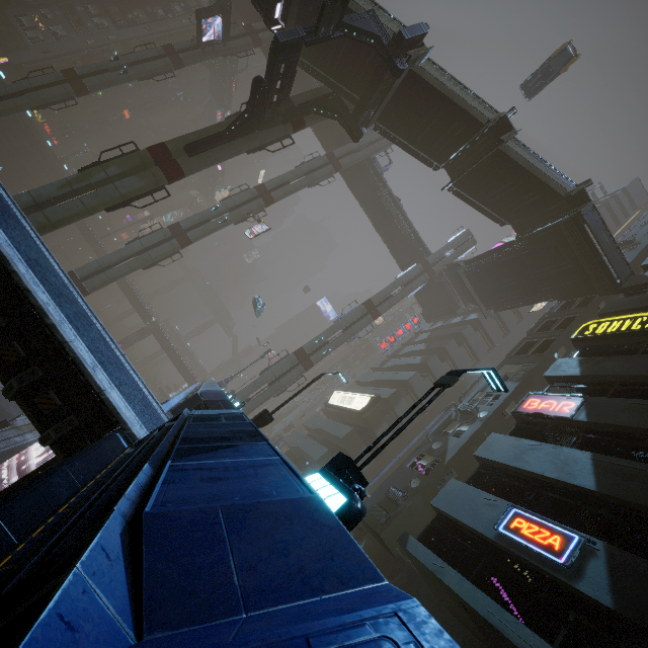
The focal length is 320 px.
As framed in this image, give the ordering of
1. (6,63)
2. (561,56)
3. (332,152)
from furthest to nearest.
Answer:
(6,63) > (332,152) > (561,56)

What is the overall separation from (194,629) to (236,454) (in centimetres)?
171

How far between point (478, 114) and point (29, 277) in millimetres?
23769

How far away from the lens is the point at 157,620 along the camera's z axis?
1219 millimetres

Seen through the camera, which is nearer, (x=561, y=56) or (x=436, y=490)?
(x=436, y=490)

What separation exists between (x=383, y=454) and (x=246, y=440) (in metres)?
30.6

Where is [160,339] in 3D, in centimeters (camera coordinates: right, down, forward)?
(-2916, 280, 5778)

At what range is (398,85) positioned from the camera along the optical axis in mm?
19891

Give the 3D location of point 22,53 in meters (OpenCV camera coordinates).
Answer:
(-40.94, -36.81, 44.03)

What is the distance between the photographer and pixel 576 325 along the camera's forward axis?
22.5 meters

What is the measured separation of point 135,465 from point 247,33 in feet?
145

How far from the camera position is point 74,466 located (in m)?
4.38

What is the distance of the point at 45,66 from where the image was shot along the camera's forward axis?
4588 cm

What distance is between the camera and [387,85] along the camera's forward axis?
20422 mm

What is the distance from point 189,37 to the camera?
180ft

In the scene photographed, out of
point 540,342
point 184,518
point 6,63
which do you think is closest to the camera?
point 184,518

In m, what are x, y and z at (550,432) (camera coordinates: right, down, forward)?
(9.45, 4.54, 13.52)

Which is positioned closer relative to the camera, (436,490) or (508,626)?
(508,626)

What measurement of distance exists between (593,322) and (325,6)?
20.7m

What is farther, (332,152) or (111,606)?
(332,152)

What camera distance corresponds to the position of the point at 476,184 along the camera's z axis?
23312mm

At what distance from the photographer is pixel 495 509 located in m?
11.4

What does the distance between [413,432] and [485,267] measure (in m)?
17.2
